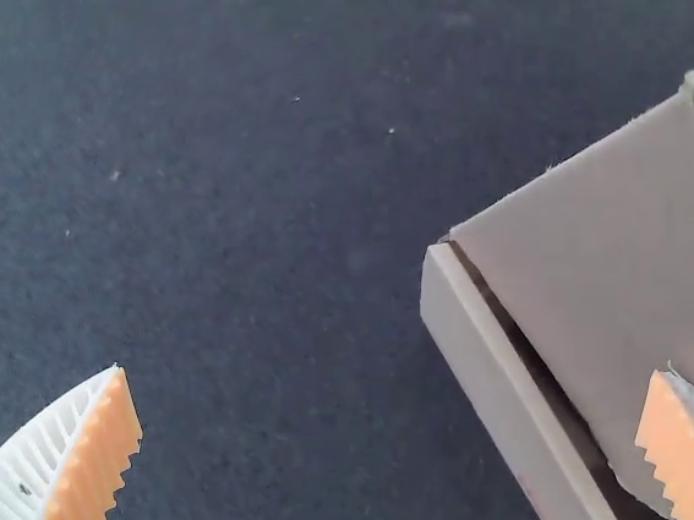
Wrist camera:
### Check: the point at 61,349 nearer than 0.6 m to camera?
yep

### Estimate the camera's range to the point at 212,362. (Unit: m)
roughly 0.27 m

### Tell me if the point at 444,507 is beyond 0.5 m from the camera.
nope

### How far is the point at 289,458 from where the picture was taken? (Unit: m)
roughly 0.26 m

